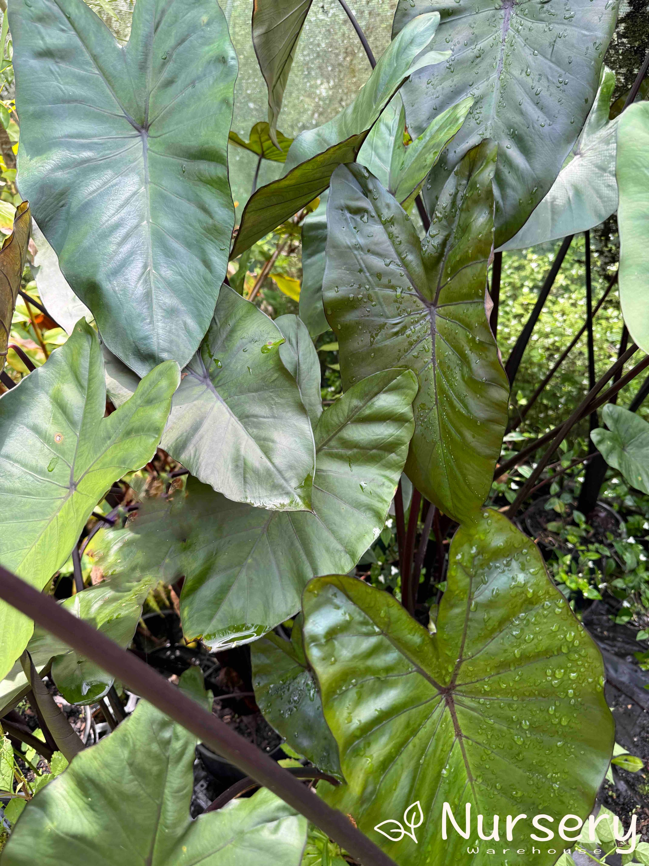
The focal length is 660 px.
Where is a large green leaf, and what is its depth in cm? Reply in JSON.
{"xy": [424, 320], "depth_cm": 71.8}
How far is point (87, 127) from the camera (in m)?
0.687
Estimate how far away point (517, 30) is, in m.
0.728
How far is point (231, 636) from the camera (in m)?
0.653
